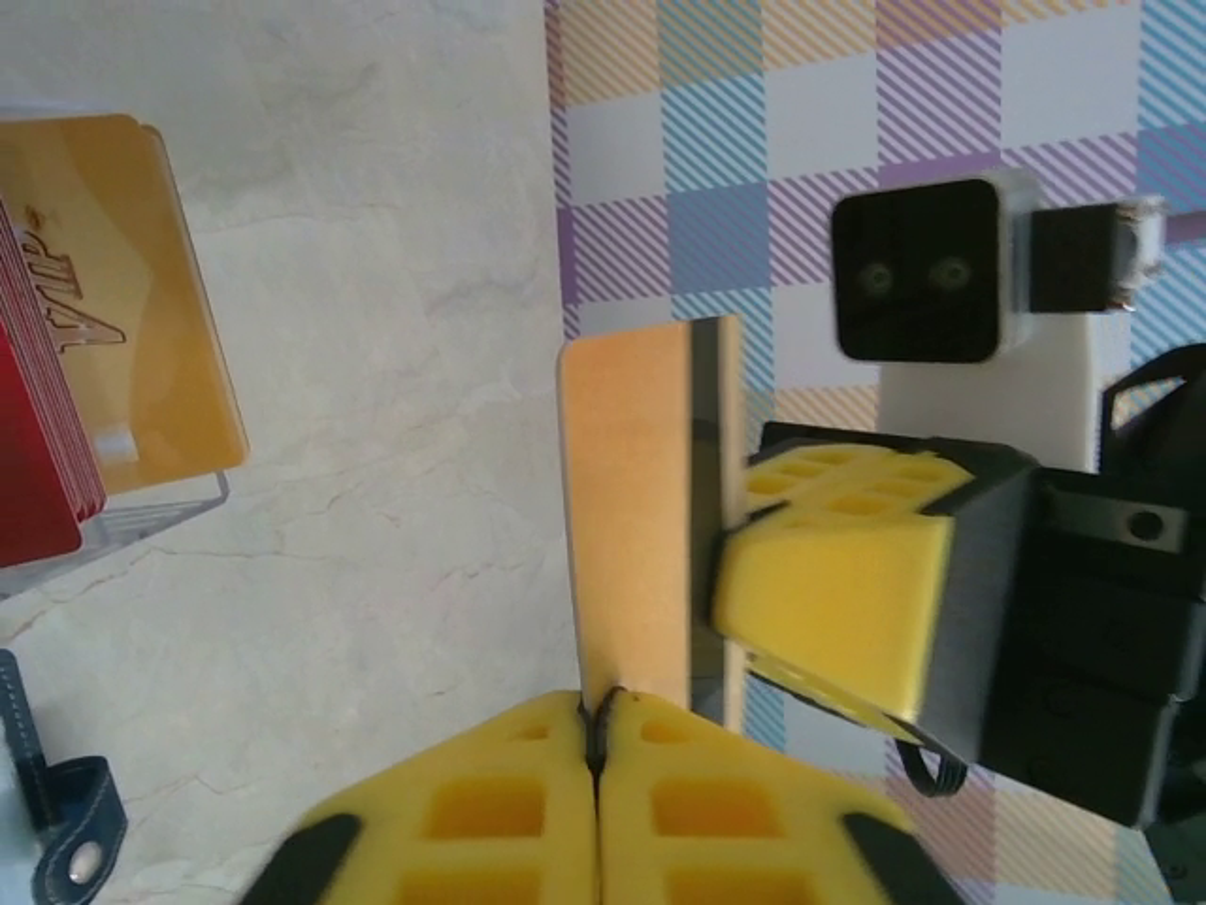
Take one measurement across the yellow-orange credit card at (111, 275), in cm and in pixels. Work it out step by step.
Real span ~ 8.6 cm
Edge pixels: (68, 120), (169, 479)
Span in pixels = sqrt((169 - 68)**2 + (479 - 120)**2) = 373 px
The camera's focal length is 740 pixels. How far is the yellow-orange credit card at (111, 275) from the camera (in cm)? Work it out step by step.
Depth = focal length * real span / span in pixels = 740 * 8.6 / 373 = 17.1 cm
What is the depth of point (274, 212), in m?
0.310
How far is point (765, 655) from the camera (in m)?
0.119
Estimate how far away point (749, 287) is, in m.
0.643
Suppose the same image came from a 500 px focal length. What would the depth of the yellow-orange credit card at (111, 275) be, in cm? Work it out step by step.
Depth = focal length * real span / span in pixels = 500 * 8.6 / 373 = 11.5 cm
